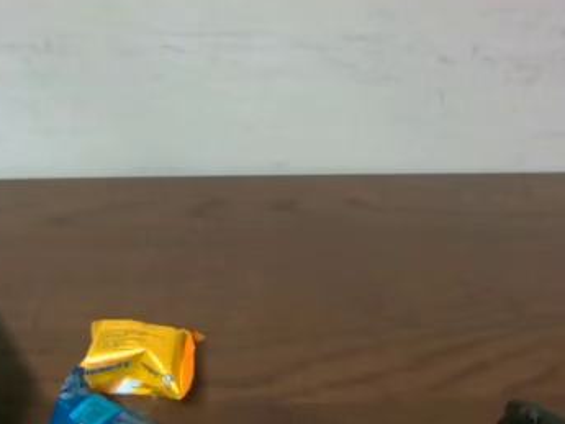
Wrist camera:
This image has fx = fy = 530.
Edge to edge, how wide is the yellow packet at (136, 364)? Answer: roughly 4.1 centimeters
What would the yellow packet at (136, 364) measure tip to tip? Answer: roughly 6.1 centimeters
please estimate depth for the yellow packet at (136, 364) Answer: roughly 30.8 centimeters
